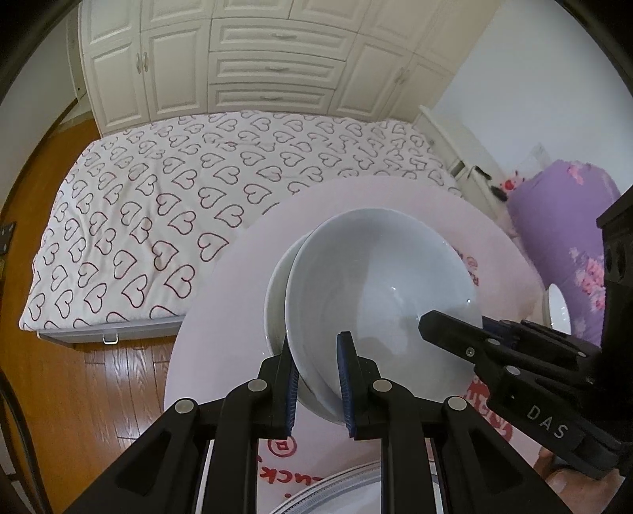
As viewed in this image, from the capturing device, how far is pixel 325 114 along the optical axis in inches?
57.76

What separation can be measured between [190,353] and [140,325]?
0.528m

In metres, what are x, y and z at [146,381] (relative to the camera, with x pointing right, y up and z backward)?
(-0.655, -0.436, -0.773)

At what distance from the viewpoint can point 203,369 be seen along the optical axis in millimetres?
216

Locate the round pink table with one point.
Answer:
(237, 308)

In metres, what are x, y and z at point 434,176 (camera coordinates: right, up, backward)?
(0.603, 0.468, -1.075)

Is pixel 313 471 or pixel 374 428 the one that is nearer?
pixel 374 428

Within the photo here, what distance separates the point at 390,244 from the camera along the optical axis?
0.163 m

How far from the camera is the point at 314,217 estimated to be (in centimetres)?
31.0

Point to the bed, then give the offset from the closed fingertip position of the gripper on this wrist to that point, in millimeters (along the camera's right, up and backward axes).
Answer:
(158, 190), offset (-561, 333, -637)

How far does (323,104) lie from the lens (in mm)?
1390

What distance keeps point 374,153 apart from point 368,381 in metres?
1.232

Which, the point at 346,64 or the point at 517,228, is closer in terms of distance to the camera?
the point at 517,228

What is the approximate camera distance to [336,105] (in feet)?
4.609

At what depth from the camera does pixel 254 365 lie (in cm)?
22.9

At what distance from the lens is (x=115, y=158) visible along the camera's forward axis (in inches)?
31.40

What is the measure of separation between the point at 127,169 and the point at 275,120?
2.421ft

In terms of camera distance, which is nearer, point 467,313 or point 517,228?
point 467,313

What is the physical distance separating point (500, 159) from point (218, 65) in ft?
5.794
